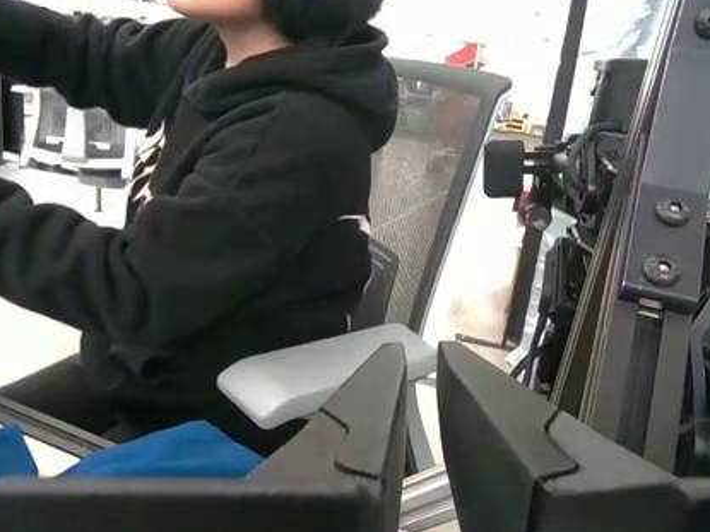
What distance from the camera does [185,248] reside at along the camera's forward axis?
1.386 feet

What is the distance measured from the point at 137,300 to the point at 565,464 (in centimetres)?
40.7

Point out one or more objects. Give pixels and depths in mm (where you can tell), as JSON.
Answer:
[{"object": "grey mesh office chair", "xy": [418, 175]}, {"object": "black hoodie", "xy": [223, 209], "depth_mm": 423}]

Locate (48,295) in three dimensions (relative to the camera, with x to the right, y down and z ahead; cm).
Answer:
(-22.9, 2.2, 41.9)

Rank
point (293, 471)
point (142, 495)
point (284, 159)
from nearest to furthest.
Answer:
point (142, 495) → point (293, 471) → point (284, 159)

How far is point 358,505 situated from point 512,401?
0.05 m

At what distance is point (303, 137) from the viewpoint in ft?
1.47

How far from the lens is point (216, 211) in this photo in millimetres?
423

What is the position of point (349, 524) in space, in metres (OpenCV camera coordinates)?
(0.000, 0.016, 0.035)

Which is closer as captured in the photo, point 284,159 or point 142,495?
point 142,495

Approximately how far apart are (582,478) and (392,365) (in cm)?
4.0

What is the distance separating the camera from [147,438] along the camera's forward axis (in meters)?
0.30

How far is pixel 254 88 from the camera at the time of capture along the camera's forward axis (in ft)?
1.54

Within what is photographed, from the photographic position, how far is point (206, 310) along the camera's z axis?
43.1 cm

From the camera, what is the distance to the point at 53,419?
35.8 centimetres

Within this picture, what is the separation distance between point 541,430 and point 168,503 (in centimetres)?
4.9

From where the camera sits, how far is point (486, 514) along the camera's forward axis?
0.07 metres

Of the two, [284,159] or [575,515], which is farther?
[284,159]
